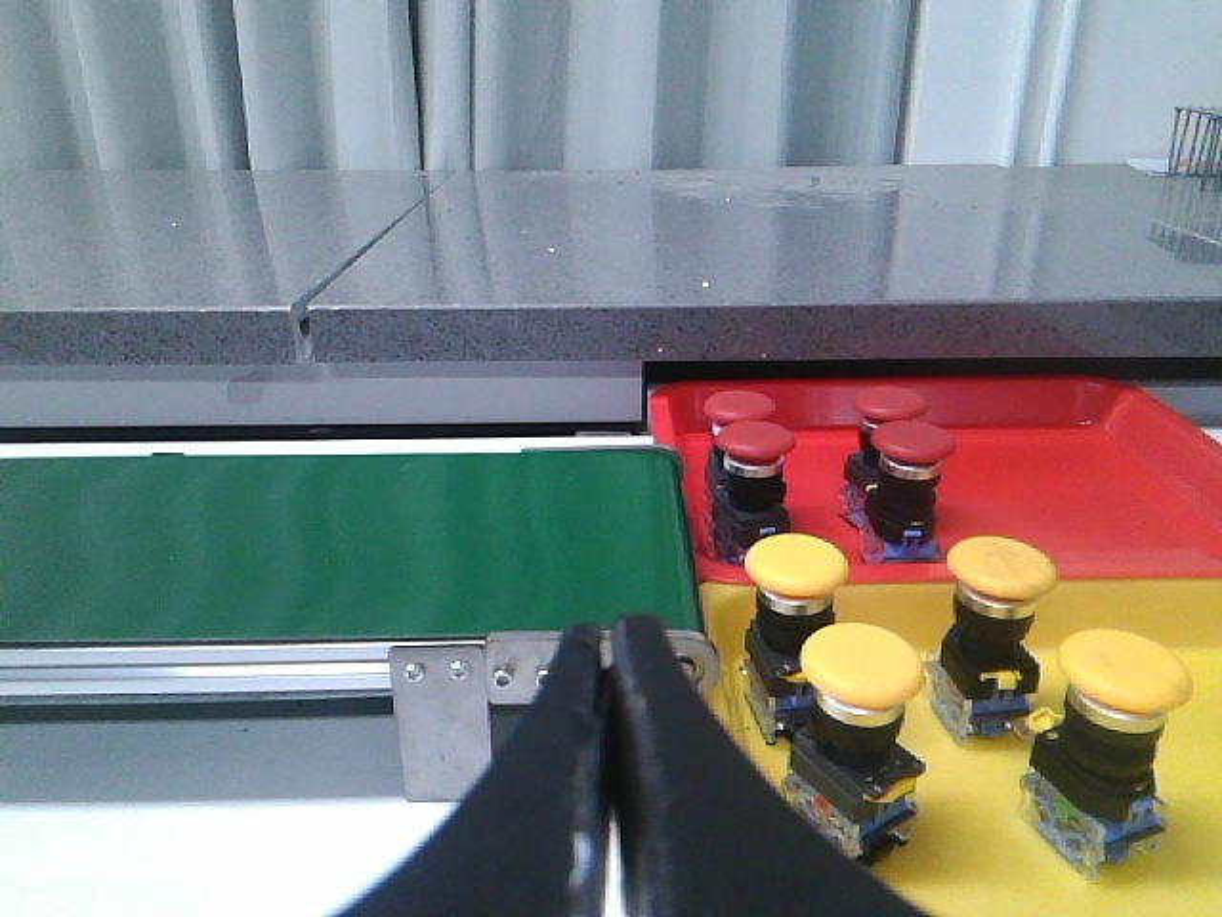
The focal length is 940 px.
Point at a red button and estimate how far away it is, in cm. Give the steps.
Position in the image: (749, 440)
Edge pixels: (716, 443), (793, 443)
Apparent span = 793 - 716 = 77 px
Real span ≈ 3.7 cm
Depth = focal length · real span / apparent span = 940 · 3.7 / 77 = 45.2 cm
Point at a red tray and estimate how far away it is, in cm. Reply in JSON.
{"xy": [1083, 469], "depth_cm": 59.0}
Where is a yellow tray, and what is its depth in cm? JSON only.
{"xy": [974, 860], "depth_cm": 32.5}
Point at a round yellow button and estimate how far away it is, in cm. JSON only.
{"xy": [1121, 669], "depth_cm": 30.3}
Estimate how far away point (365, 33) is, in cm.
112.7
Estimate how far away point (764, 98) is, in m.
1.193
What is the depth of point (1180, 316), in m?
0.608
